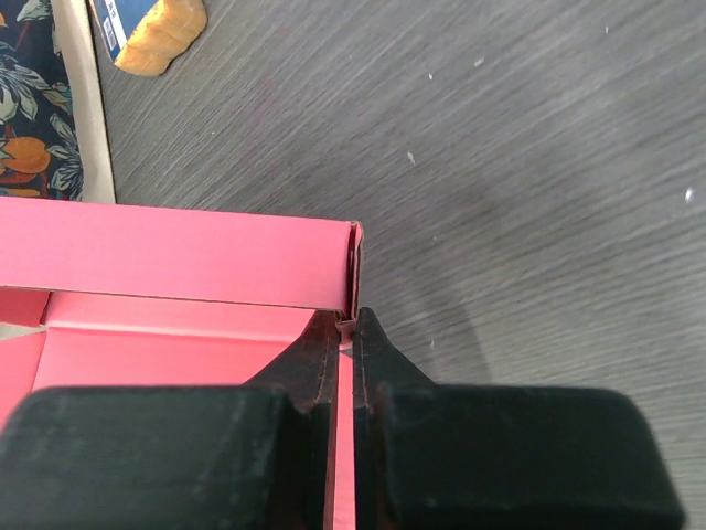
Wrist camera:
Operator: Can you tell how far the thin pink wall at column 166, row 263 is from the camera?
Robot: 4.1 in
Operator: What is the depth value of the spot at pixel column 201, row 30?
Robot: 10.5 in
Operator: Find the distance between the spot at pixel column 352, row 200 and the camera.
Robot: 8.6 in
Operator: Depth of the spot at pixel column 354, row 253 from the viewer?
Robot: 4.3 in
Operator: Any idea how far the spot at pixel column 201, row 30 is from the thin pink wall at column 166, row 263?
Robot: 8.8 in
